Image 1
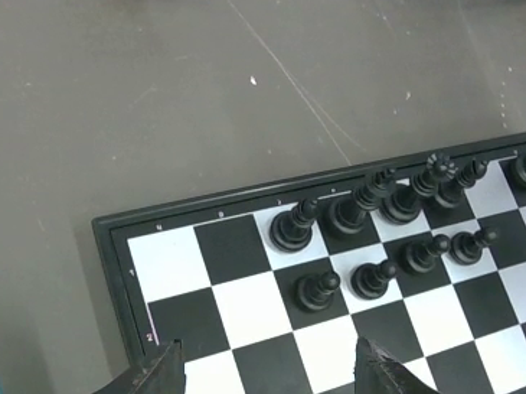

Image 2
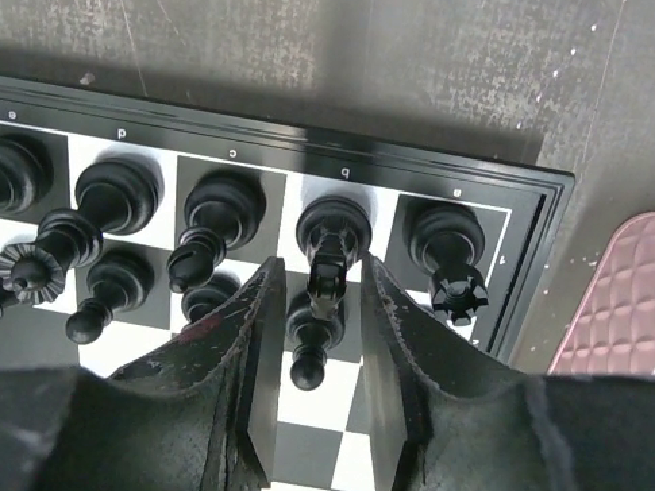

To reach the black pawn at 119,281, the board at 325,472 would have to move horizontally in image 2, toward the left.
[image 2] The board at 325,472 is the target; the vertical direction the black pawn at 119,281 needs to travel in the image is down.
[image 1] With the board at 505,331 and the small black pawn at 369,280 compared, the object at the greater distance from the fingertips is the board.
